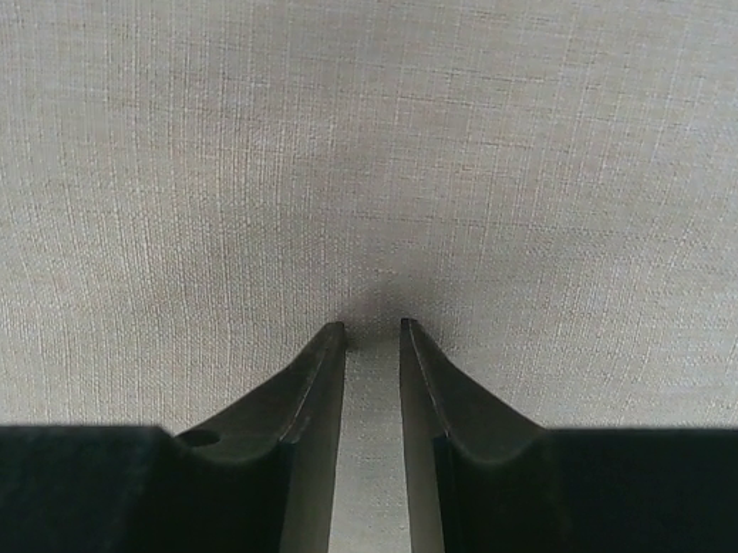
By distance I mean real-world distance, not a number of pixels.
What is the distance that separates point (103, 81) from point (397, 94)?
0.219 feet

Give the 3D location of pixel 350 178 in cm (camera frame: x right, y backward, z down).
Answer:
(-0.4, -13.5, -2.4)

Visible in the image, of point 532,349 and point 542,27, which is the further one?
point 532,349

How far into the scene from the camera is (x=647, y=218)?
13.9 centimetres

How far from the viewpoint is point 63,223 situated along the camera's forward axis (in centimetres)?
13.9

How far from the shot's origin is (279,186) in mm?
135

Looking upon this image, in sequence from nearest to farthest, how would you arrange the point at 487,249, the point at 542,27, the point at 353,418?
the point at 542,27
the point at 487,249
the point at 353,418

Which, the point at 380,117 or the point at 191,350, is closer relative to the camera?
the point at 380,117

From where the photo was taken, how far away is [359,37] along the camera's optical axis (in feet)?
0.400

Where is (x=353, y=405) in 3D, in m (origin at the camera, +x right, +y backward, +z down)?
(-0.004, -0.162, 0.037)

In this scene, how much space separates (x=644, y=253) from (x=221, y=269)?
0.110 m

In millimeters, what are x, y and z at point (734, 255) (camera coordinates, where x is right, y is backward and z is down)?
(96, -144, -6)

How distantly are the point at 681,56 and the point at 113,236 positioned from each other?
0.142 meters

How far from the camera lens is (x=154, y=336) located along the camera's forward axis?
15.2cm

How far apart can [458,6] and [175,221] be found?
3.28 inches

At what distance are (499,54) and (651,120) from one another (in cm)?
4.0

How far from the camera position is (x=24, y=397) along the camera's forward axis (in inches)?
6.29

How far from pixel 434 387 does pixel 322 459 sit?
2.5 cm

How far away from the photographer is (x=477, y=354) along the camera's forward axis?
0.155 metres

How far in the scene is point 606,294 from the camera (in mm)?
148

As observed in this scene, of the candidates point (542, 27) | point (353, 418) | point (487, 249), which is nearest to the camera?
point (542, 27)

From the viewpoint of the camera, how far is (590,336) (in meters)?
0.153

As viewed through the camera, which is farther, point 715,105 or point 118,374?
point 118,374
